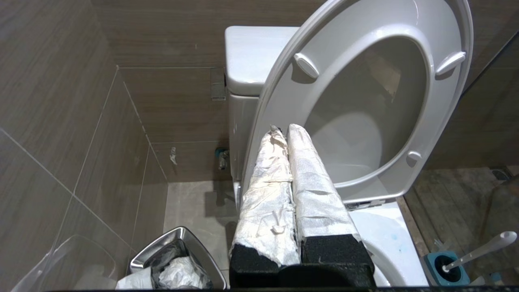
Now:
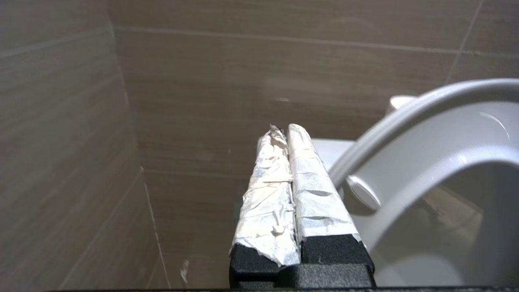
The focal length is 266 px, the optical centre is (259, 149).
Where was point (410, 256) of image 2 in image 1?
[344, 115]
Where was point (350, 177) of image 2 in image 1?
[296, 54]
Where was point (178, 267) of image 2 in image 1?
[167, 153]
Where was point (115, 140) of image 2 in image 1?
[86, 37]
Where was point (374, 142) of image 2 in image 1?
[314, 23]
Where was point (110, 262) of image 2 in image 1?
[111, 147]
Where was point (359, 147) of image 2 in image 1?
[303, 29]
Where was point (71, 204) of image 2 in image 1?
[69, 98]
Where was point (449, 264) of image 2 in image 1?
[372, 118]
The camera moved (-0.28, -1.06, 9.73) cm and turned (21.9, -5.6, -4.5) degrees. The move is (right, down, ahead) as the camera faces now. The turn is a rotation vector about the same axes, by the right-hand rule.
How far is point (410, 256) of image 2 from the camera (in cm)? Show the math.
Same point in image 1: (344, 115)
Lens distortion: small
With the camera's turn undone = (344, 115) rotated by (-21.9, 5.6, 4.5) degrees = (375, 228)
Parallax in x = 375 − 410 = -35 px
Pixels from centre = 375 − 259 = 116 px
Depth = (focal length × move right − pixels from centre × move ahead) / parallax = (266 × (-0.28) − 116 × 9.73) / (-35) = (-74.48 − 1128.68) / (-35) = -1203.16 / (-35) = 34.4 cm
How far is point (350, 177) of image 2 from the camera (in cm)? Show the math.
Same point in image 1: (296, 54)
Lens distortion: small
With the camera's turn undone = (296, 54) rotated by (-21.9, 5.6, 4.5) degrees = (324, 163)
Parallax in x = 324 − 350 = -26 px
Pixels from centre = 324 − 259 = 65 px
Depth = (focal length × move right − pixels from centre × move ahead) / parallax = (266 × (-0.28) − 65 × 9.73) / (-26) = (-74.48 − 632.45) / (-26) = -706.93 / (-26) = 27.2 cm
